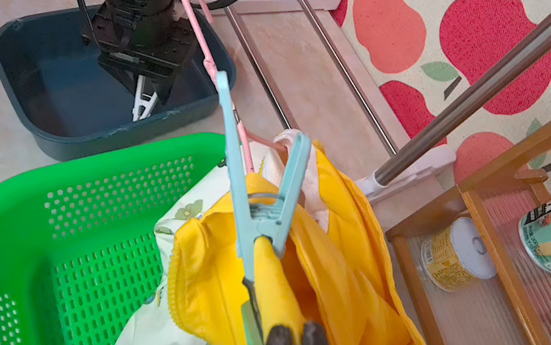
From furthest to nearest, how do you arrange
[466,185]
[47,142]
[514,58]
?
1. [466,185]
2. [47,142]
3. [514,58]

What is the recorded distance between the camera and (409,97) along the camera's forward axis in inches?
26.56

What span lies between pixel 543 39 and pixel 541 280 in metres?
0.238

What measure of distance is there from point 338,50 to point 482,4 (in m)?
0.251

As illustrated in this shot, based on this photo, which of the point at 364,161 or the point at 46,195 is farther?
the point at 364,161

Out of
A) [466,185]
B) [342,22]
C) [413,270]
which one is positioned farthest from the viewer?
[342,22]

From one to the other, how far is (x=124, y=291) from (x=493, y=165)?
38.6 centimetres

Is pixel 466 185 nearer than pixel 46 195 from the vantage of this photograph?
No

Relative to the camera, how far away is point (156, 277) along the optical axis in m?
0.405

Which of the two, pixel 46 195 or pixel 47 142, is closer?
pixel 46 195

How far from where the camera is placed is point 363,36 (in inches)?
28.42

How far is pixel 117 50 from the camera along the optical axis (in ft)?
1.138

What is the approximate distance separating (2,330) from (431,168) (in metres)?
0.541

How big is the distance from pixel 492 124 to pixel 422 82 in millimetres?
137

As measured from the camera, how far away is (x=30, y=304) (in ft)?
1.180

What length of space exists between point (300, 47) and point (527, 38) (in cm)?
40.4

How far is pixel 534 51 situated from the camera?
30.6 centimetres

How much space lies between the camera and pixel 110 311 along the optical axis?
1.245 ft

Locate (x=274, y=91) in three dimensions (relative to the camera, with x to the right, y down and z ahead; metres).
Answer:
(0.001, -0.121, 0.578)

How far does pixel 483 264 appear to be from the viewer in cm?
46.7

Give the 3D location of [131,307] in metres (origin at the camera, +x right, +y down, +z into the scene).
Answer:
(-0.141, 0.121, 0.391)

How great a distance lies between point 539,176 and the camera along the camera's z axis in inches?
17.47

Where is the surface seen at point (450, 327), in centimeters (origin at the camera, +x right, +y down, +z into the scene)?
(23.3, 18.6, 50.5)
